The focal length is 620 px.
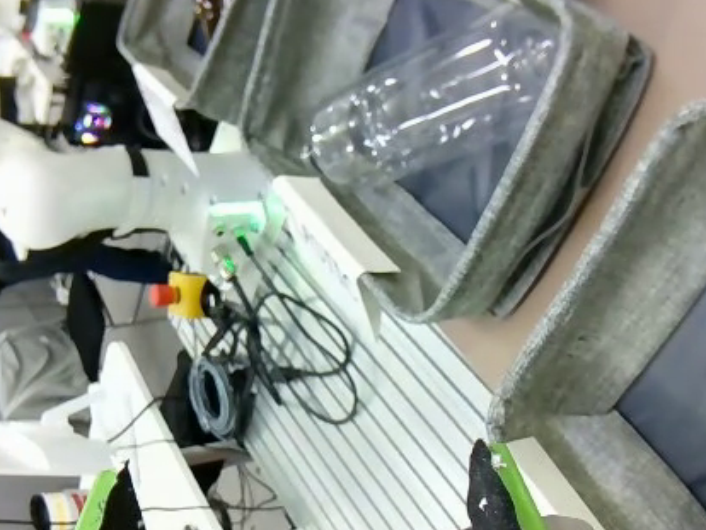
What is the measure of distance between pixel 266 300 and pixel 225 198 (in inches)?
6.36

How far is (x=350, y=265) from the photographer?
43.3 centimetres

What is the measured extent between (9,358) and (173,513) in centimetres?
192.0

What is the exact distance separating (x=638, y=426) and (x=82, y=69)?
1797 mm

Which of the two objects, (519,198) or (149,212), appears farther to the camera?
(149,212)

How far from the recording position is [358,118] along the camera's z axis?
518mm

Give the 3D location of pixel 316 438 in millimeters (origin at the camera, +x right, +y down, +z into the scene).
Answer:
(-48, 238, 831)

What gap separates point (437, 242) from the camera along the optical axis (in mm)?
479

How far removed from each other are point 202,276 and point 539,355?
2.472 feet

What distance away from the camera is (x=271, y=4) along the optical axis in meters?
0.495

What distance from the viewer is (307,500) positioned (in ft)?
2.771

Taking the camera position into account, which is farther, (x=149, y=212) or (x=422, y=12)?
(x=149, y=212)

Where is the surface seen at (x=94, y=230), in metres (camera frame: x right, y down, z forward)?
(-0.343, -0.051, 0.784)

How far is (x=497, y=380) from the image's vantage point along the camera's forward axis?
45.3 cm

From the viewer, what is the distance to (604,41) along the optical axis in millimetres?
318

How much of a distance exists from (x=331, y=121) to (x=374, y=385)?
1.135ft

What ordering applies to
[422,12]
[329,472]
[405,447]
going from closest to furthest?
[422,12]
[405,447]
[329,472]

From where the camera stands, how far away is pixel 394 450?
721 millimetres

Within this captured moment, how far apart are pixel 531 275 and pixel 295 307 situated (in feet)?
1.593

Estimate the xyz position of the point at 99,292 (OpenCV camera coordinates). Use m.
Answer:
(-1.041, 0.101, 2.421)

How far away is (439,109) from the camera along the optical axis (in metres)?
0.481

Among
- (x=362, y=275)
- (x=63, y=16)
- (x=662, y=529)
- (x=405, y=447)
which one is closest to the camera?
(x=662, y=529)
